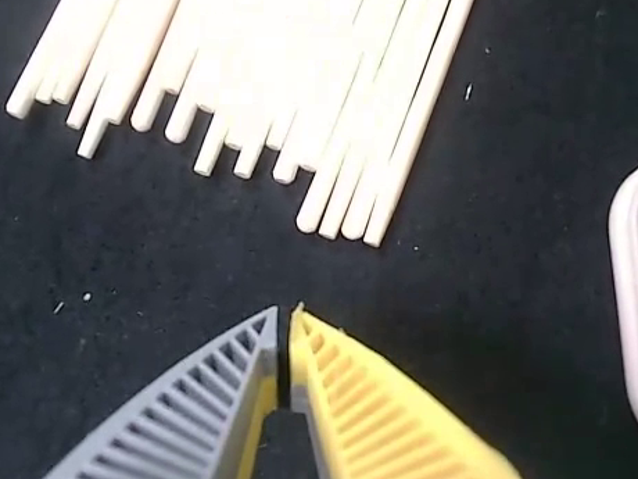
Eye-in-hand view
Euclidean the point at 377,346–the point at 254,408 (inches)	1.7
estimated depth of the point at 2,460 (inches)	6.1
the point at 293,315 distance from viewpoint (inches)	6.0
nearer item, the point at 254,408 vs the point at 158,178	point at 254,408
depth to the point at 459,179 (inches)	6.3
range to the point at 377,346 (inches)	5.9
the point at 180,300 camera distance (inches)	6.3
